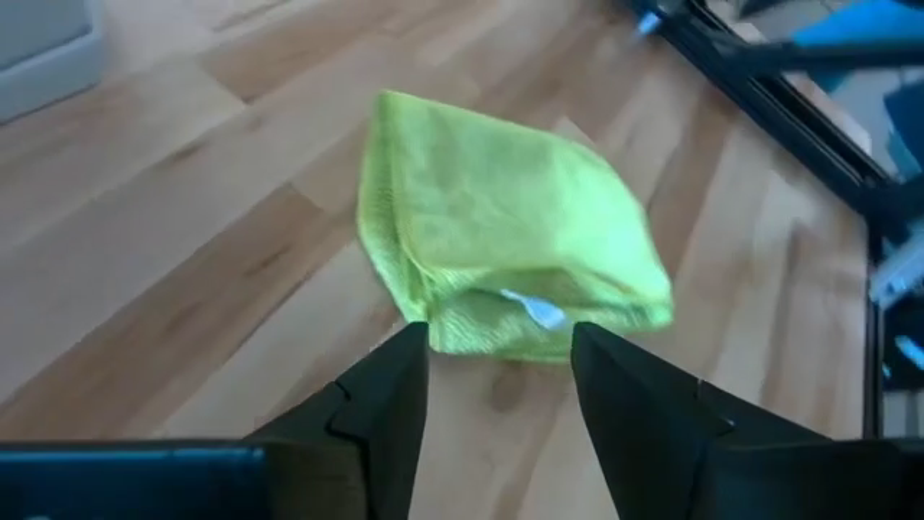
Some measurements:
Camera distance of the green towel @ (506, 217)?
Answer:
0.270 metres
